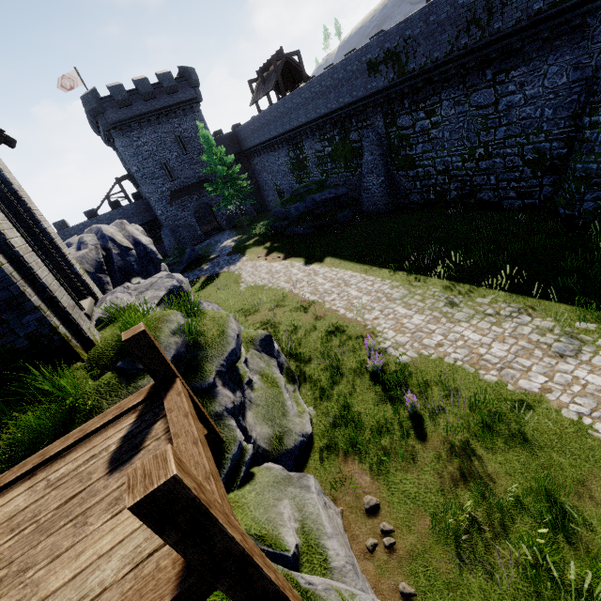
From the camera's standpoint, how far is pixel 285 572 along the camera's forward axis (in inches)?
157

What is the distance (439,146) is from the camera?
719 inches

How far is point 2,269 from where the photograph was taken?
18.3ft

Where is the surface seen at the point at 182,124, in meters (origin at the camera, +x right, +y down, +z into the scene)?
(-13.31, -19.89, 33.94)

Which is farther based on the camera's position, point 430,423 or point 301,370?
point 301,370

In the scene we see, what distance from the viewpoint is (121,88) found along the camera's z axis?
97.6 ft

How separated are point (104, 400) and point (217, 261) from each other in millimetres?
21665

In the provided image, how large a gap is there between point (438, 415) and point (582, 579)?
325 cm

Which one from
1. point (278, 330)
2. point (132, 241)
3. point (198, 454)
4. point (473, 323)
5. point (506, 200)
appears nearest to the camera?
point (198, 454)

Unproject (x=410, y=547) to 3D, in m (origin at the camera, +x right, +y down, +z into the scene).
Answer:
(1.95, 4.38, 5.32)

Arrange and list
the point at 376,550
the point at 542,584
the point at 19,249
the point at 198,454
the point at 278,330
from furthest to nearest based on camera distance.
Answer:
1. the point at 278,330
2. the point at 19,249
3. the point at 376,550
4. the point at 542,584
5. the point at 198,454

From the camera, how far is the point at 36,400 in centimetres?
573

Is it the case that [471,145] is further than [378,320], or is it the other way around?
[471,145]

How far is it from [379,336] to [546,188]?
12.4 metres

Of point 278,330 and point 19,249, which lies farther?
point 278,330

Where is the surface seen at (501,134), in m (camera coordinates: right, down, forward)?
(10.23, -8.42, 15.26)

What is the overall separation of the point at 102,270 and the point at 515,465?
554 inches

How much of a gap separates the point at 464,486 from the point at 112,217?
4124 centimetres

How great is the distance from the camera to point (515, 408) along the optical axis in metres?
6.78

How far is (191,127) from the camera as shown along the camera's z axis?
113ft

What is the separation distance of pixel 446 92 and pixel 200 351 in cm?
1875

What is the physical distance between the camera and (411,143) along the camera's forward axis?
64.4ft

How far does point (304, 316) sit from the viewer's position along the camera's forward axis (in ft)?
43.1
